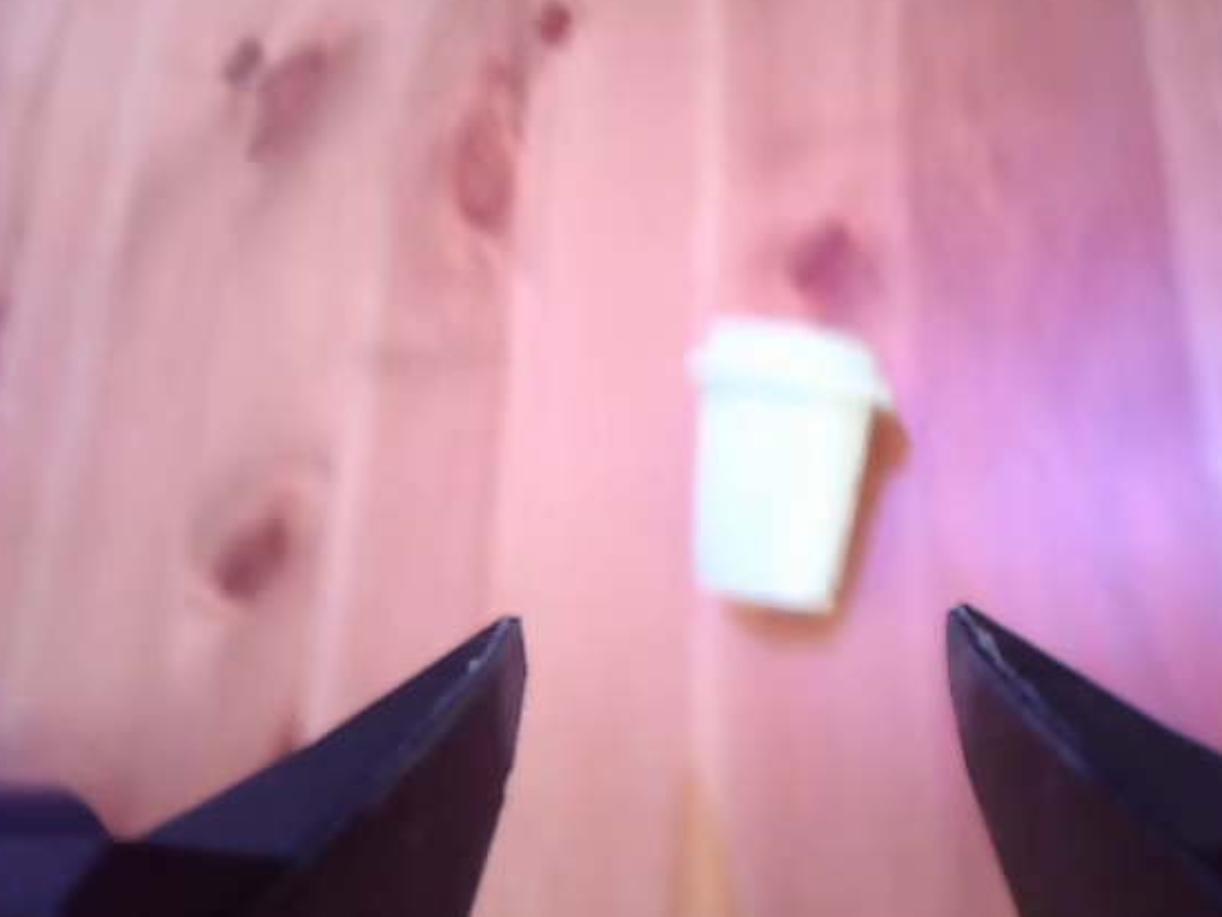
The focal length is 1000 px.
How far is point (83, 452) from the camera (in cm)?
27.8
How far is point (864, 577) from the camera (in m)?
0.182
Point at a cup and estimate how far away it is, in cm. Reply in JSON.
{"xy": [789, 390], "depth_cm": 19.6}
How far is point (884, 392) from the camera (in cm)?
19.0
